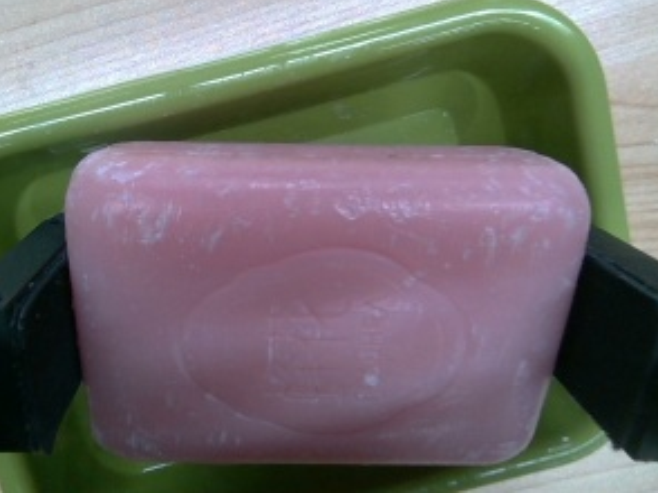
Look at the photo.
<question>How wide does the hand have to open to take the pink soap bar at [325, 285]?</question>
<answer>0.05 m</answer>
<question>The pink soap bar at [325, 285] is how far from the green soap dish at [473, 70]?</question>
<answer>0.06 m</answer>
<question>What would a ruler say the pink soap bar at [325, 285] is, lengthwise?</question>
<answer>0.08 m</answer>
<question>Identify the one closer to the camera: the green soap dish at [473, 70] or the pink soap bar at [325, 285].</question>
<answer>the pink soap bar</answer>
